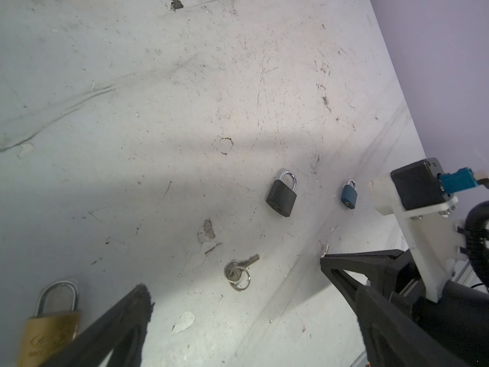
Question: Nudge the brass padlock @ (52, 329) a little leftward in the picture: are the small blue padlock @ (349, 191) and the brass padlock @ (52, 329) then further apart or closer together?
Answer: further apart

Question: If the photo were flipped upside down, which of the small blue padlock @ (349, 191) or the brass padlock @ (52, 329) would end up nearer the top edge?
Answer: the brass padlock

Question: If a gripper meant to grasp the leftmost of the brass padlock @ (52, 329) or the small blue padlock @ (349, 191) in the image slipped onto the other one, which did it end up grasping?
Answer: the small blue padlock

